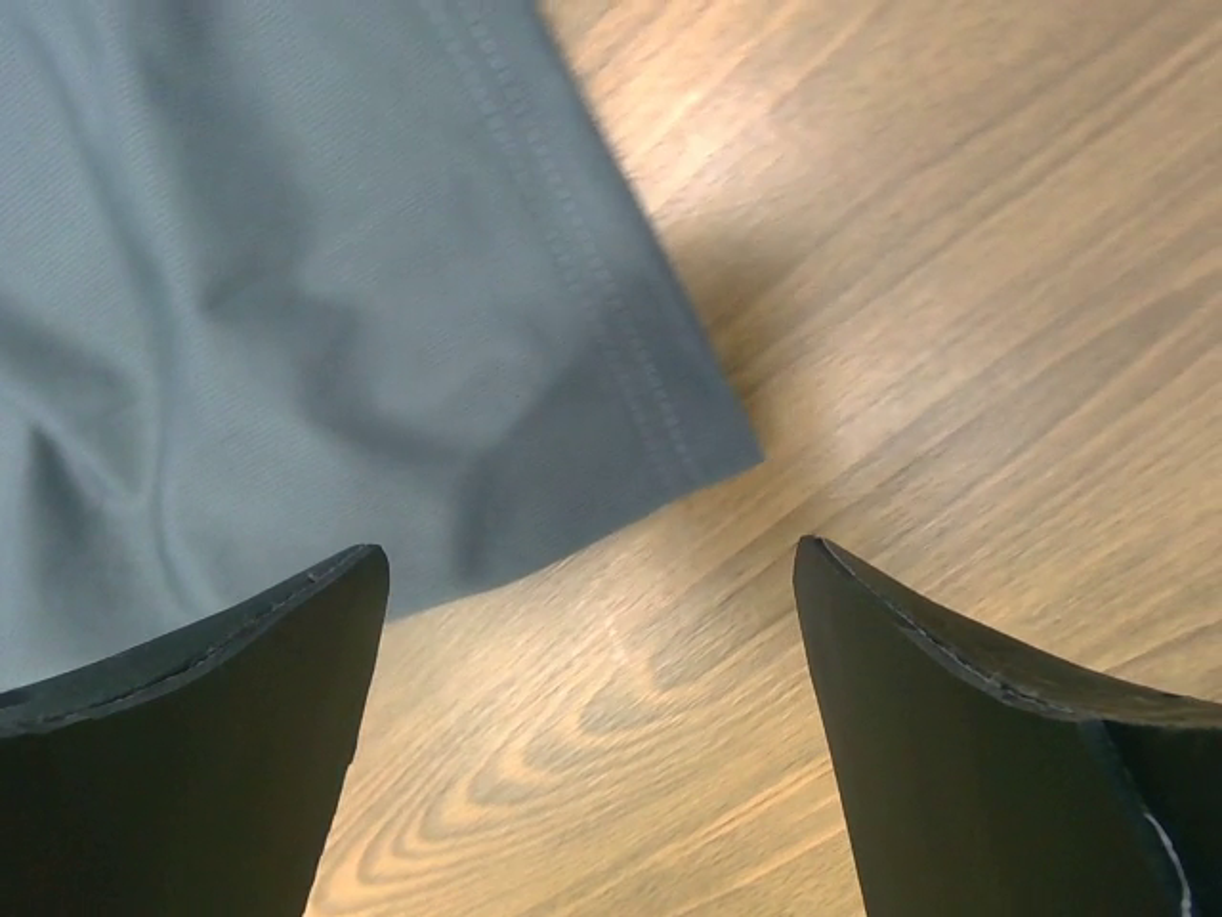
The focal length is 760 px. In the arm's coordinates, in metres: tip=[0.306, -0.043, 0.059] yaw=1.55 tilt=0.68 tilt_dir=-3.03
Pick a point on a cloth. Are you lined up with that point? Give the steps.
Cloth: at (340, 291)
Where the gripper would land if lowered vertically: (609, 513)
Offset right in the picture ≈ -0.061 m
Offset up in the picture ≈ 0.055 m
Picture right, in the arm's axes = (cos(yaw), sin(yaw)) = (cos(1.55), sin(1.55)) = (0.021, 1.000)
Picture up, in the arm's axes = (-sin(yaw), cos(yaw)) = (-1.000, 0.021)
Move = offset right × picture right + offset up × picture up = -0.061 × (0.021, 1.000) + 0.055 × (-1.000, 0.021) = (-0.056, -0.060) m
New position = tip + move = (0.306, -0.043) + (-0.056, -0.060) = (0.250, -0.103) m
Distance to move = √((-0.056)² + (-0.060)²) = 0.082 m
Lined up (within 0.02 m)? 0.082 ≥ 0.02, so no
